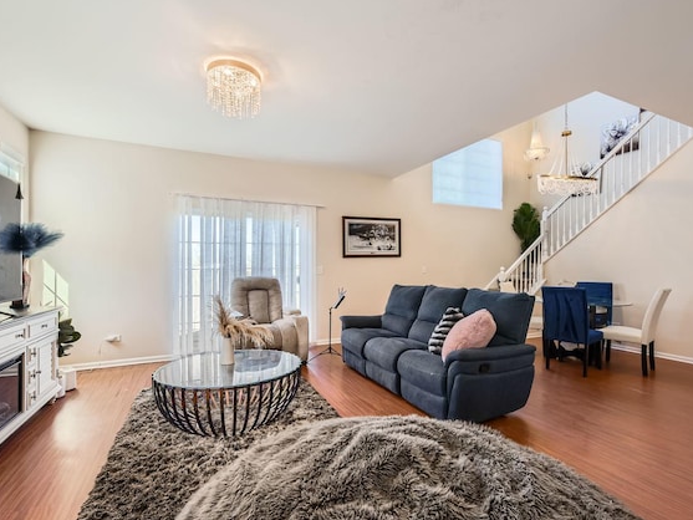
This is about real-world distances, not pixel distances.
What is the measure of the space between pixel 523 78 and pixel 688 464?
2.81 metres

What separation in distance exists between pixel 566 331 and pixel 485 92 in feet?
9.18

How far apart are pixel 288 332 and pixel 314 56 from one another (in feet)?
9.02

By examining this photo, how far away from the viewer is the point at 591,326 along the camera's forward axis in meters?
4.17

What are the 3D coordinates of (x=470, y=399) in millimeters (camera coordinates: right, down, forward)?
(884, 993, 2465)

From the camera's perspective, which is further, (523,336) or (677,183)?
(677,183)

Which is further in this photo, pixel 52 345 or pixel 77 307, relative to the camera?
pixel 77 307

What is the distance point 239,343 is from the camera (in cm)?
357

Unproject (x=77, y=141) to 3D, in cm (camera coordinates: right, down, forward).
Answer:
(-305, -135, 399)

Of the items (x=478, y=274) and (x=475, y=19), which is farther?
(x=478, y=274)

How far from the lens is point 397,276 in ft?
19.0

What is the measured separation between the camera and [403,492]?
1.89 feet

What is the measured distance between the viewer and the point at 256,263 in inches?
188

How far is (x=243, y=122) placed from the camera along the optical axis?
3.59 metres

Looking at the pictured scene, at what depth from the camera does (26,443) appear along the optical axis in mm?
2411

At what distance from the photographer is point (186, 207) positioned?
4.41 m

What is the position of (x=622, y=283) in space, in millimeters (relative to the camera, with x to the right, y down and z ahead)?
(4027, 335, 5024)

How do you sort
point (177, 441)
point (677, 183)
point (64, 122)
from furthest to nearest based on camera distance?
1. point (677, 183)
2. point (64, 122)
3. point (177, 441)

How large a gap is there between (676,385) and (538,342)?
6.86ft

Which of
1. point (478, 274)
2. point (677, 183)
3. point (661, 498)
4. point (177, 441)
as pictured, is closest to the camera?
point (661, 498)

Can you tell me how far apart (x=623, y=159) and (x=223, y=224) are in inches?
235

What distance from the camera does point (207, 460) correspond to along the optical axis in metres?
2.11

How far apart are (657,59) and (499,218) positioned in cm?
444
